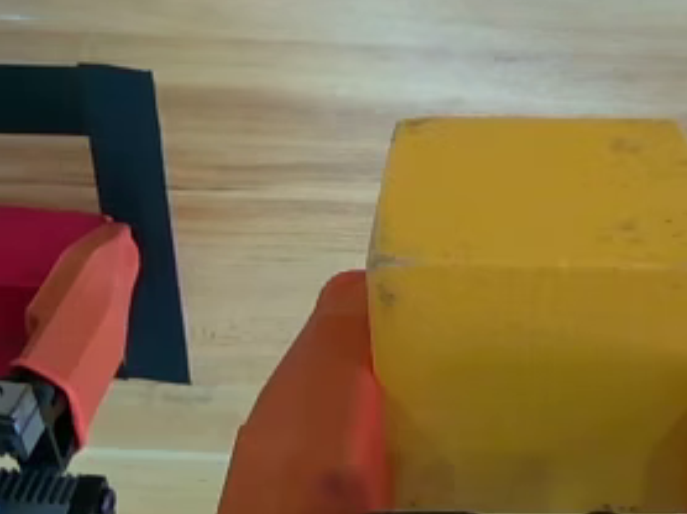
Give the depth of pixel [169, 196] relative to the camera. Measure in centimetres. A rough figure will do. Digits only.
29

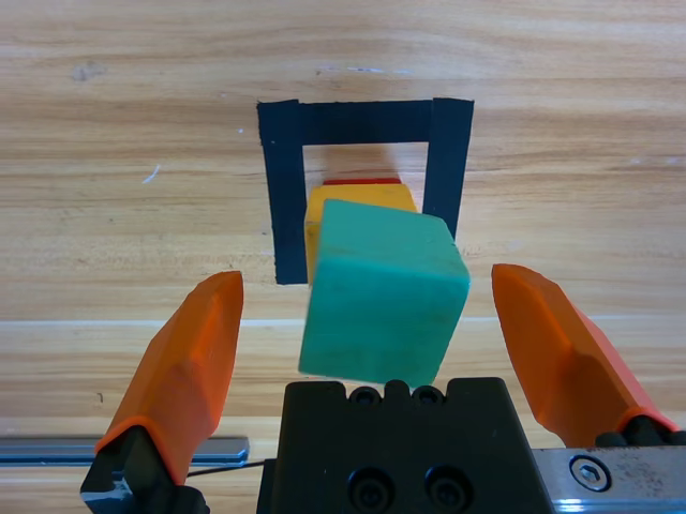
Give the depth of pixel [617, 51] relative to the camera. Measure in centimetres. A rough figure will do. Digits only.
19

